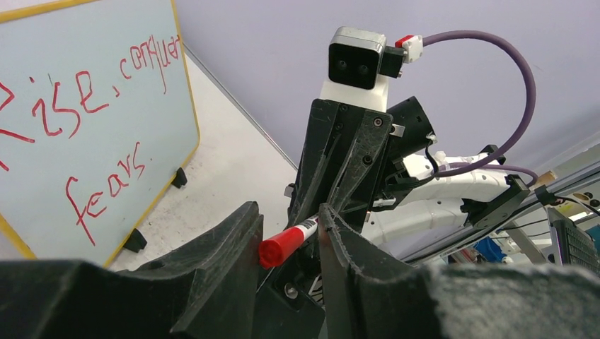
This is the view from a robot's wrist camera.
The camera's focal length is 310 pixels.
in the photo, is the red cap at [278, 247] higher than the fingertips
no
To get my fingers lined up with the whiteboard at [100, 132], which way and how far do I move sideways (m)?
left by 0.221 metres
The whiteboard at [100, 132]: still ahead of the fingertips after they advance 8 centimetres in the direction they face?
yes
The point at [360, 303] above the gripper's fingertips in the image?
no
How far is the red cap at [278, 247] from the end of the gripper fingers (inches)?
1.1 inches
